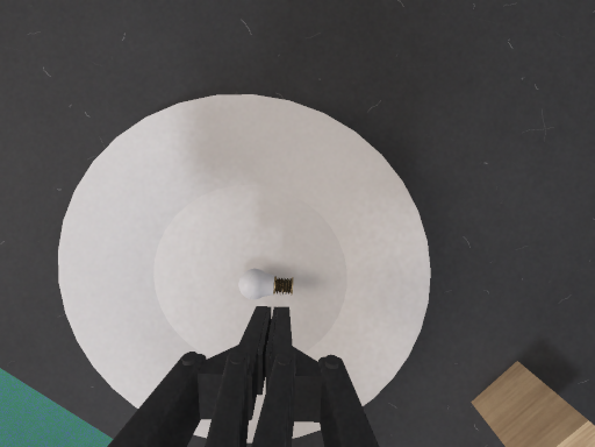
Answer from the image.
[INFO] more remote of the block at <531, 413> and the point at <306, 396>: The block at <531, 413>.
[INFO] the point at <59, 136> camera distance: 16 centimeters.
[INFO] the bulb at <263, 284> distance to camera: 16 centimeters.
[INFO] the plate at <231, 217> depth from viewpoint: 16 centimeters.
